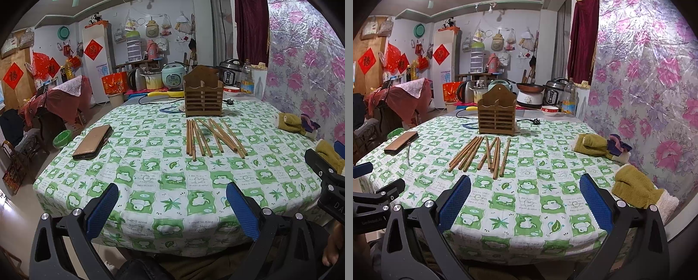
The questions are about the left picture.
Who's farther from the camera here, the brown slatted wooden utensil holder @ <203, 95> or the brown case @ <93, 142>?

The brown slatted wooden utensil holder

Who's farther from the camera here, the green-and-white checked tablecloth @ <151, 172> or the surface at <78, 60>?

The surface at <78, 60>

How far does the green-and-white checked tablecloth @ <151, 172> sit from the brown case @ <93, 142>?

21.6cm

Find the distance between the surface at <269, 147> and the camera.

29.6cm

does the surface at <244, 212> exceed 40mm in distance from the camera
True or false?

True

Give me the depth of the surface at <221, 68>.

94.8cm

